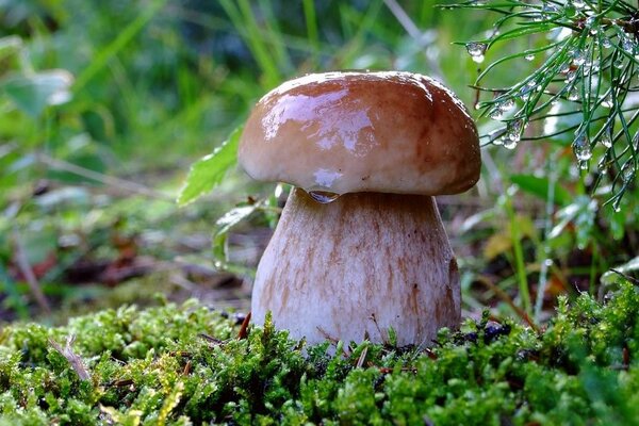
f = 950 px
1. Estimate the camera's range to the brown twig at [29, 274].
453 millimetres
2. Estimate the camera's range to the mushroom.
293 millimetres
3. Estimate the camera's range to the wet shiny cap at [362, 135].
266 millimetres
4. Estimate the camera's range to the mushroom stem.
288 millimetres
5. Estimate the camera's range to point [402, 123].
268 millimetres
6. Estimate the camera's range to the green leaf at [210, 169].
332 millimetres
7. How far into the scene is point [282, 101], counting from the camera?
278 millimetres
